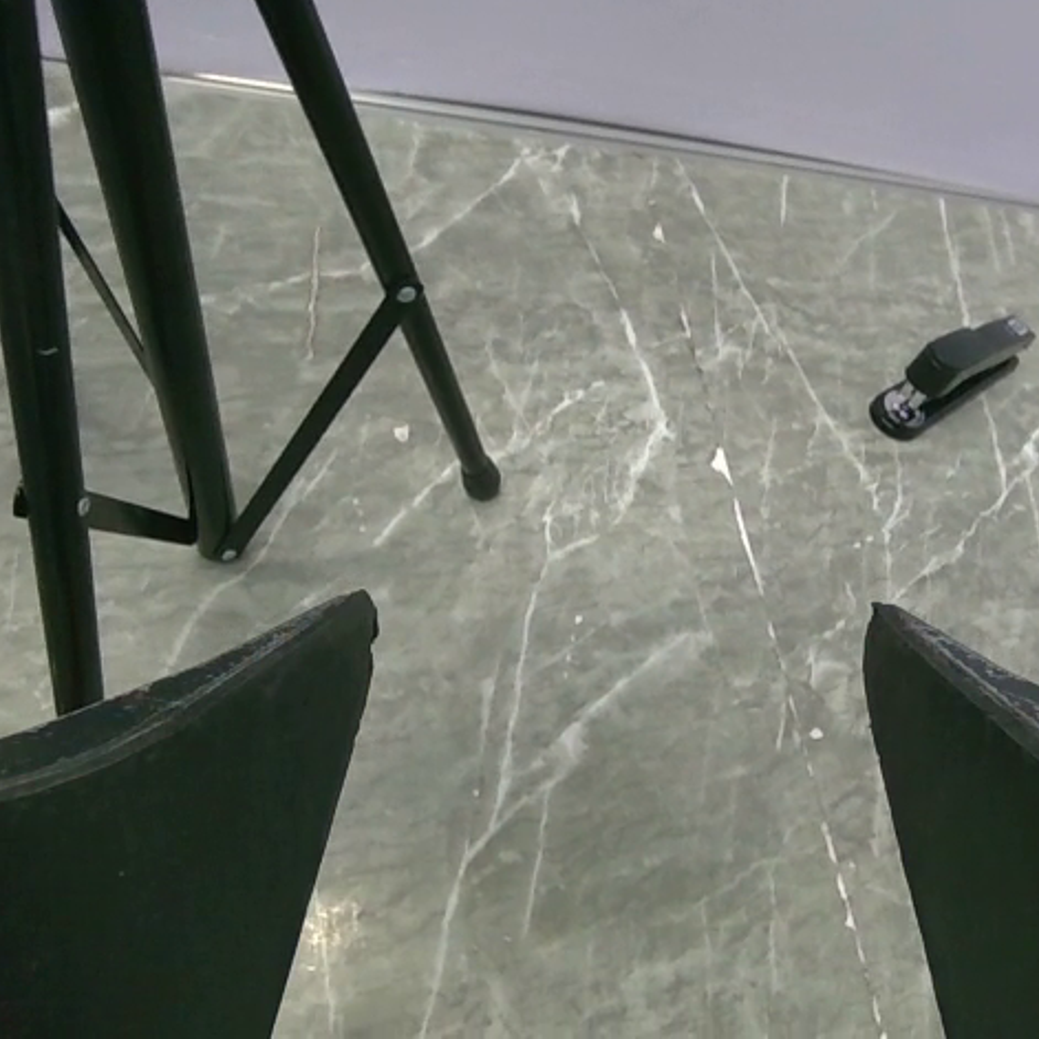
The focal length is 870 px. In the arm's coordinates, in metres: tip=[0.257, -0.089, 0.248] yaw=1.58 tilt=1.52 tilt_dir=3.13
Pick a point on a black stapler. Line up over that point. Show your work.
Black stapler: pixel (969, 356)
Going straight down, the gripper lands at: (454, 905)
Offset right in the picture: about 0.261 m
Offset up in the picture: about 0.320 m
Picture right, in the arm's axes = (cos(yaw), sin(yaw)) = (cos(1.58), sin(1.58)) = (-0.009, 1.000)
Picture up, in the arm's axes = (-sin(yaw), cos(yaw)) = (-1.000, -0.009)
Move = offset right * picture right + offset up * picture up = 0.261 * (-0.009, 1.000) + 0.320 * (-1.000, -0.009) = (-0.322, 0.258) m
Target = tip + move = (0.257, -0.089) + (-0.322, 0.258) = (-0.065, 0.169) m
Length of the move = sqrt((-0.322)^2 + 0.258^2) = 0.413 m
Lined up to begin with (within 0.02 m)? 0.413 >= 0.02, so no
